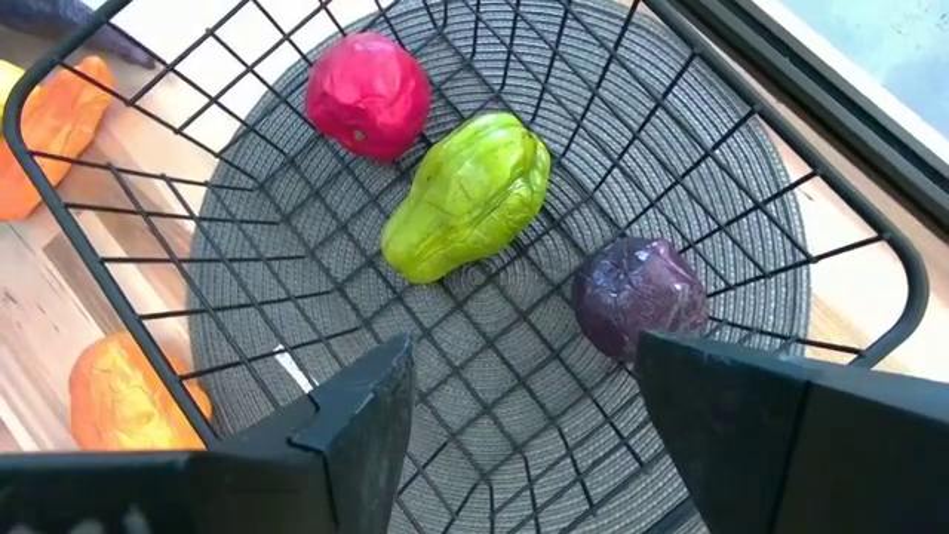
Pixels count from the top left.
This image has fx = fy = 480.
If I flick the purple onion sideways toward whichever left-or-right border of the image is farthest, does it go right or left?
left
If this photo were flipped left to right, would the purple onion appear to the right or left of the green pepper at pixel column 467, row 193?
left
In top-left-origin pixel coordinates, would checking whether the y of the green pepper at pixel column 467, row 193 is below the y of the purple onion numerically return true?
yes
